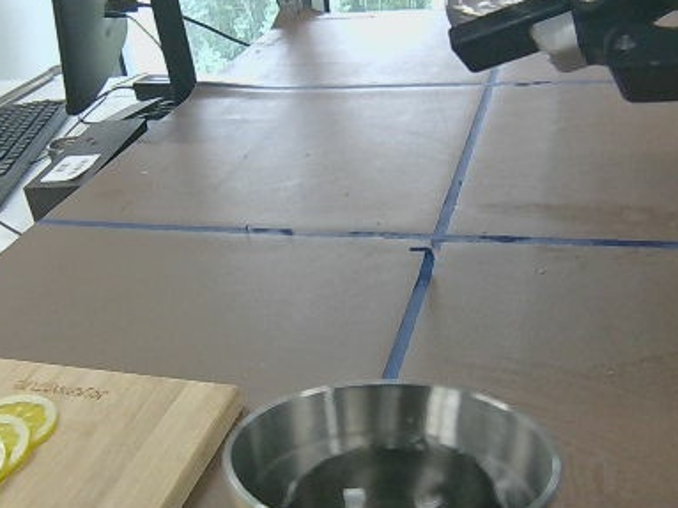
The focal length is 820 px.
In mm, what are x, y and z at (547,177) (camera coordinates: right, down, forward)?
(196, -71, 782)

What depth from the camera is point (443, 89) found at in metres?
1.038

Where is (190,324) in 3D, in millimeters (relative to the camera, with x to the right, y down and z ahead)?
(-113, 54, 621)

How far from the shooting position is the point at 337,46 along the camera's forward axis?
1.263m

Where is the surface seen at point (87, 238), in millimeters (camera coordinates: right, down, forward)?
(-237, -15, 772)

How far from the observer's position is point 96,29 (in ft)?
3.515

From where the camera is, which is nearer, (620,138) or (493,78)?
(620,138)

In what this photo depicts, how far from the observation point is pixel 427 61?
115.0 cm

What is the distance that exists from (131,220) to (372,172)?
243mm

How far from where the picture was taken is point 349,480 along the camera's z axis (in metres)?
0.184

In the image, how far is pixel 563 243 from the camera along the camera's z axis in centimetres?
67.2

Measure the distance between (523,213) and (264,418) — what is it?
0.581m

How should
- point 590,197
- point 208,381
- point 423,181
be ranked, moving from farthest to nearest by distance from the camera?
point 423,181 > point 590,197 > point 208,381

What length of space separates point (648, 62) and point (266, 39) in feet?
3.803

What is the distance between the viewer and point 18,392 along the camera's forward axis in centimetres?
53.5

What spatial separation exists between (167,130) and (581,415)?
0.681 meters

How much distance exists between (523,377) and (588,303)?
0.326 feet

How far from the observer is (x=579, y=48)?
250mm

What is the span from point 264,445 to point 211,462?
0.327 m

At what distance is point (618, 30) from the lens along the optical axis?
24.3 cm

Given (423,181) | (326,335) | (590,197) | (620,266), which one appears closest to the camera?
(326,335)

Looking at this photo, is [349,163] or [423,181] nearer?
[423,181]

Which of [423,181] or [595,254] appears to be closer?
[595,254]
